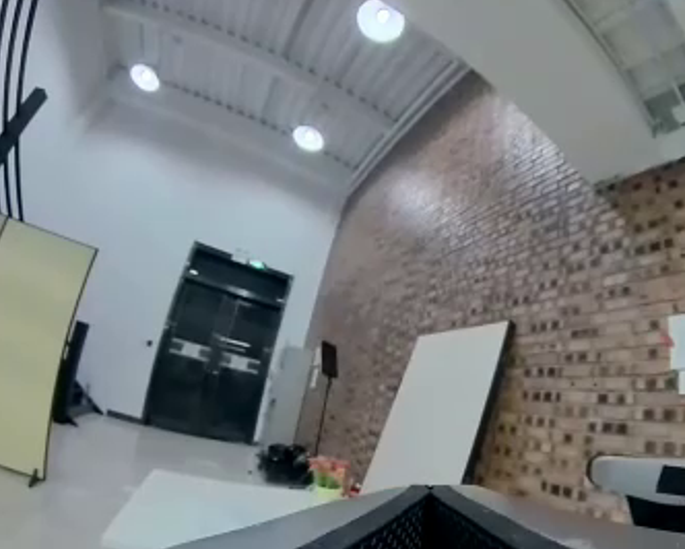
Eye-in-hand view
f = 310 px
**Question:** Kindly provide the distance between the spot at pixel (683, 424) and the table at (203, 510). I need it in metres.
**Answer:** 1.65m

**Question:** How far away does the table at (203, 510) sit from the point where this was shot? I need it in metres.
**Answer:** 0.79m

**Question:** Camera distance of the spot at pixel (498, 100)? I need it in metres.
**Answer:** 2.70m

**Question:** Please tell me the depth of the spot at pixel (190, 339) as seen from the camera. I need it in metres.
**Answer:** 5.42m

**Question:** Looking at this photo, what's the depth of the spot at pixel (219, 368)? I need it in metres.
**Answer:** 5.46m

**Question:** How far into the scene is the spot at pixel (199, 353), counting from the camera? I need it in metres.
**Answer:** 5.42m

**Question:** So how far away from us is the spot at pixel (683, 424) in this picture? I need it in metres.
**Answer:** 0.58m

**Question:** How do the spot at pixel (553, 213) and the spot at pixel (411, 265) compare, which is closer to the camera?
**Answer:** the spot at pixel (553, 213)

